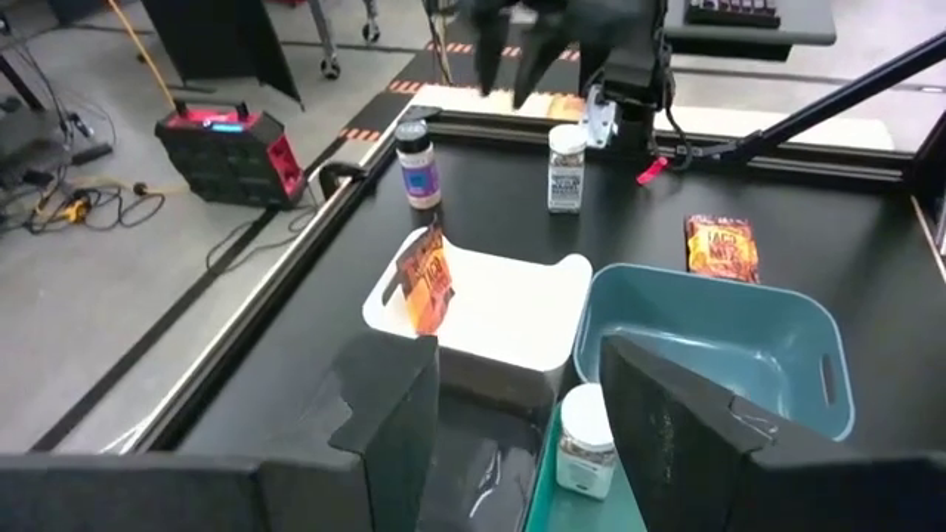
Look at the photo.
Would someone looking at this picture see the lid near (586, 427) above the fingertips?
No.
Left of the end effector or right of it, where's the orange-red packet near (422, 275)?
Left, judging by the image.
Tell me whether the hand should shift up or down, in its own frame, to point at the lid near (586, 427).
Move down.
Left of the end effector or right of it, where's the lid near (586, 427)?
Right, judging by the image.
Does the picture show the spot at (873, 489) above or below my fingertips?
The spot at (873, 489) appears below the fingertips in the picture.
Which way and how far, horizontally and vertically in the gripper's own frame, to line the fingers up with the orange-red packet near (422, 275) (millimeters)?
You'd move 65 mm left and 107 mm down.
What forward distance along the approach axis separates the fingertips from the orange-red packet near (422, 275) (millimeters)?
Something like 336 mm.
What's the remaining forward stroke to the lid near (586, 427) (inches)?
Close to 6.8 in.
